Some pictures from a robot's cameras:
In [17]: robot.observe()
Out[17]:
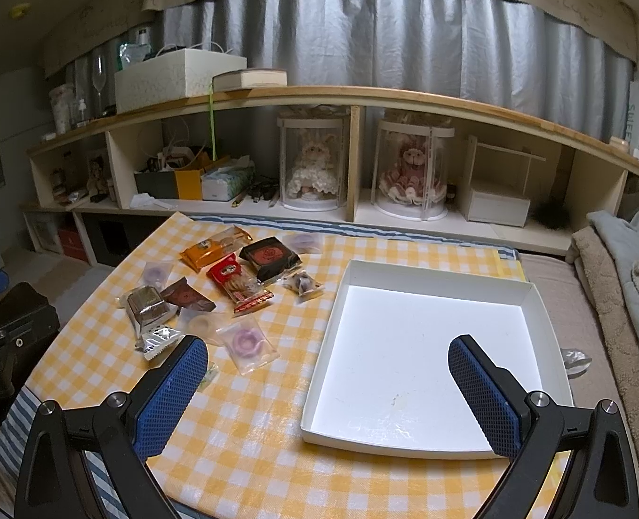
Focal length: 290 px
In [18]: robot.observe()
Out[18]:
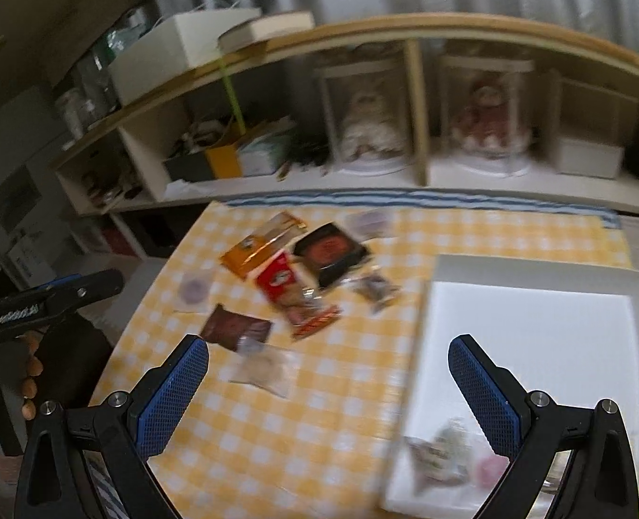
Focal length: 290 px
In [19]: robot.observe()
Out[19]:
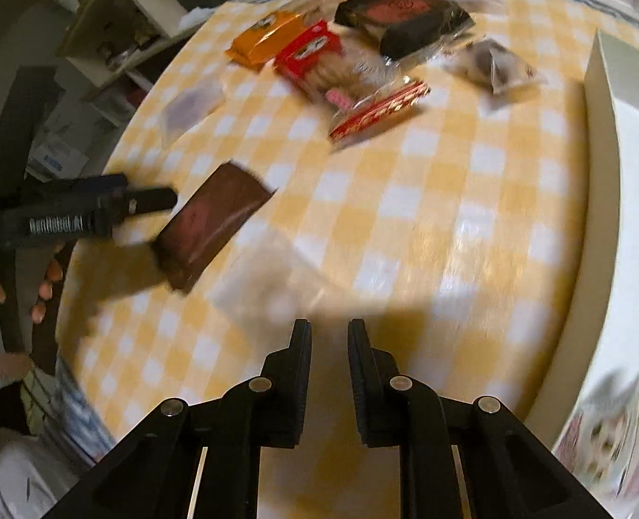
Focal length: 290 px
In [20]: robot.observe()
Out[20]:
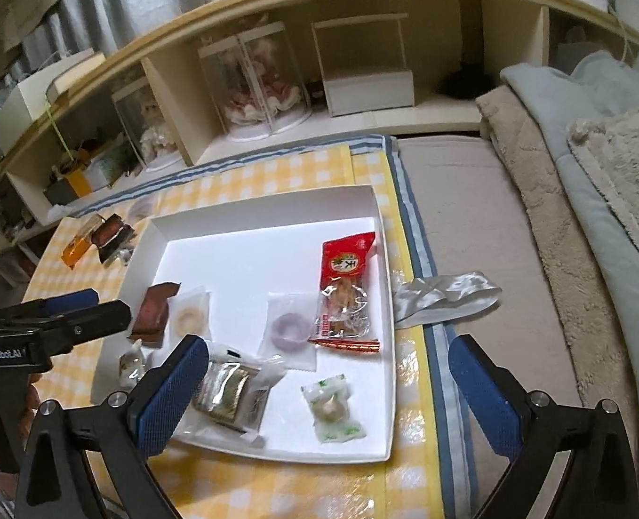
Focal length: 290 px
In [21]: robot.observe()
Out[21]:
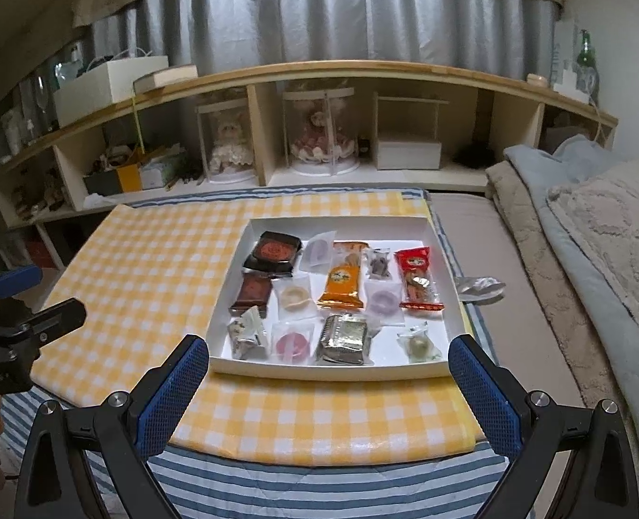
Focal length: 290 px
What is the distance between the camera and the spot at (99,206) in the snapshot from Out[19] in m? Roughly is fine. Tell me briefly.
Its depth is about 0.11 metres.
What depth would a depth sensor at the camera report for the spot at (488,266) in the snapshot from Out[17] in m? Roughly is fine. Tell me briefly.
I'd say 0.47 metres.
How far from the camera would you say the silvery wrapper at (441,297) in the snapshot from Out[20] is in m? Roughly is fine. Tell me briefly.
I'd estimate 0.27 metres.
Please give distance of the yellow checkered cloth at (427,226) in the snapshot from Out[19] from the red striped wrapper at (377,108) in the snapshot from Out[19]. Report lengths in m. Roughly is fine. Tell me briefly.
It's about 0.07 metres.
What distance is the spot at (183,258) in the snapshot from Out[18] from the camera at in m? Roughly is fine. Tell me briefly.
Estimated at 0.45 metres.
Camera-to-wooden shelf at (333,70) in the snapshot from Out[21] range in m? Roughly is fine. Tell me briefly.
Depth: 0.49 metres.
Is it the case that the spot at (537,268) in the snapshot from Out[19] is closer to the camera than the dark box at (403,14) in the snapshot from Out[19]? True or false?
true
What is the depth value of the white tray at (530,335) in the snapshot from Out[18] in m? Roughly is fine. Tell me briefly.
The depth is 0.25 metres.
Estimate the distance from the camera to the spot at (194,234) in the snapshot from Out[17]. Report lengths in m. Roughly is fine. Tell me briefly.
Approximately 0.56 metres.
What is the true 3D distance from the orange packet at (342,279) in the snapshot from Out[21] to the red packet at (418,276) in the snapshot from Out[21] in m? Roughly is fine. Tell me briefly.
They're about 0.11 metres apart.
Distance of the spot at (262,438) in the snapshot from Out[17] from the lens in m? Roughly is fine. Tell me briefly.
Around 0.27 metres.
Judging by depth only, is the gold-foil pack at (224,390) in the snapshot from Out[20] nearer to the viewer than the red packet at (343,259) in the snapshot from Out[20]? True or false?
true
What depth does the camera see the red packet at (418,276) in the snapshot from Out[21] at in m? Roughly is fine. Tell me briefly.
About 0.40 metres.
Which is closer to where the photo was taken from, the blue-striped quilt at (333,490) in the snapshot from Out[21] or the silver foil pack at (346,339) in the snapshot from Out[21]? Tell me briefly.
The blue-striped quilt.
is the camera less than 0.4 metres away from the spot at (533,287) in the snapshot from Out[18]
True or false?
true
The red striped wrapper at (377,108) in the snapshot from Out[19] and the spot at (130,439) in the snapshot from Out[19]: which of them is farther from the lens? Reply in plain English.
Farther: the red striped wrapper at (377,108) in the snapshot from Out[19]
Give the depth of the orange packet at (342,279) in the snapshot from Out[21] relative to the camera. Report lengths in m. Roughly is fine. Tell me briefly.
Looks like 0.41 metres.
